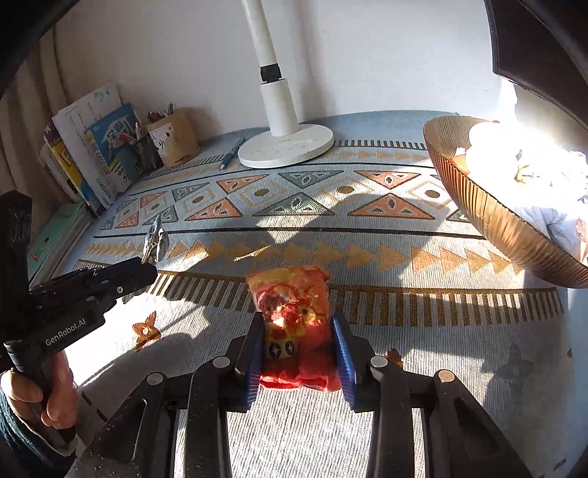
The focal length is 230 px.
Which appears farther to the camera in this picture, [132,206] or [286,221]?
[132,206]

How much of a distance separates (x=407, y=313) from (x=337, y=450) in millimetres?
100

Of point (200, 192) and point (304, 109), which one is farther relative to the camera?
point (304, 109)

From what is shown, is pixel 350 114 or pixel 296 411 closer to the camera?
pixel 296 411

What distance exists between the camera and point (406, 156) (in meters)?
0.27

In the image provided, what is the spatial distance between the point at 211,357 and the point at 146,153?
0.53 metres

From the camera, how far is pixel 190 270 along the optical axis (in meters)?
0.20

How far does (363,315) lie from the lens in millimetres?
145

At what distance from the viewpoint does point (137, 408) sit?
4.9 centimetres

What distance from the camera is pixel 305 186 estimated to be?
25.7cm

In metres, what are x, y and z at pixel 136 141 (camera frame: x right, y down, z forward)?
(-0.386, -0.287, 0.387)

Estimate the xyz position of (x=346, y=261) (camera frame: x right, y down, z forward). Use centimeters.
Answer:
(3.9, 0.0, 17.7)

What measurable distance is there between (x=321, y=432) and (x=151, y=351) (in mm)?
148

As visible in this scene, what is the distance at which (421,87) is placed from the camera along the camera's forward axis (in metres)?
0.27

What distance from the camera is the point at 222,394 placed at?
0.07 m

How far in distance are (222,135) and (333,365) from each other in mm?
514

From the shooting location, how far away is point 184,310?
6.88 inches

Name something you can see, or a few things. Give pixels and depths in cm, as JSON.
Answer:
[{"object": "red-and-orange snack packet", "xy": [290, 316], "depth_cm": 11.6}, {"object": "amber ribbed bowl", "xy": [489, 213], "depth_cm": 10.5}]
